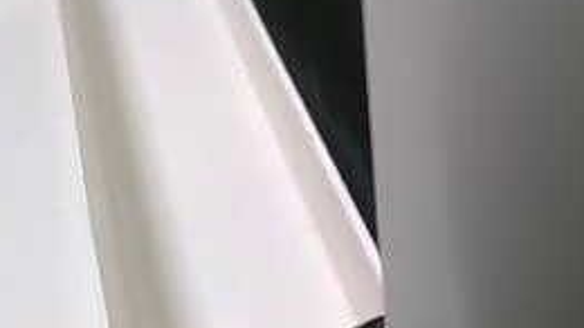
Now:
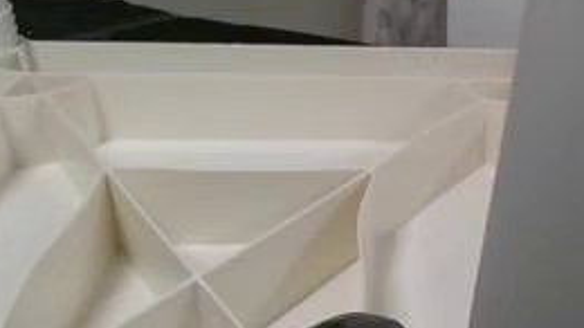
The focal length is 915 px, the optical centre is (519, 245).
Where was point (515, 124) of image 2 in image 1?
moved
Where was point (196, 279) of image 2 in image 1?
out of view
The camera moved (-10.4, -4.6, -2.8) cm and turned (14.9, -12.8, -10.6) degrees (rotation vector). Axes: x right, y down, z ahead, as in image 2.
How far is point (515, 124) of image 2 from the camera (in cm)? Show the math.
Match in image 1: it moved, so can't triangulate
Estimated depth ~ 6.2 cm
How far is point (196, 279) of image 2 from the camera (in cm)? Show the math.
Match in image 1: out of view, so can't triangulate
Estimated depth ~ 24.7 cm
